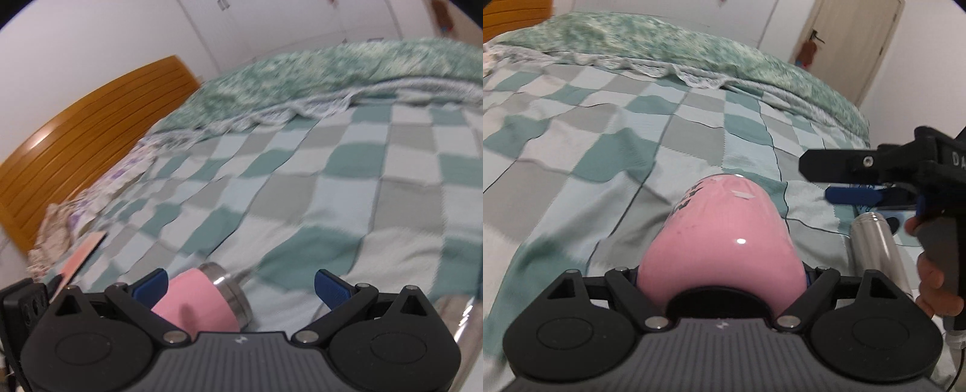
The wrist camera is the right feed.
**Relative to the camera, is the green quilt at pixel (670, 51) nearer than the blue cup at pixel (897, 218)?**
No

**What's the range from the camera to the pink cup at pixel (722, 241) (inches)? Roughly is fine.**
Roughly 3 inches

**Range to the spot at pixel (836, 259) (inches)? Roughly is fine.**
Roughly 10 inches

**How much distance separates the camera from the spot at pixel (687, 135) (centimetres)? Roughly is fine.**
Roughly 34 centimetres

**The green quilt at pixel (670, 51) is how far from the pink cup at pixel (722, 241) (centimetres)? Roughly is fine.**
Roughly 77 centimetres

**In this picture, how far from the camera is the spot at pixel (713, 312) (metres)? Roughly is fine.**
Roughly 0.08 metres

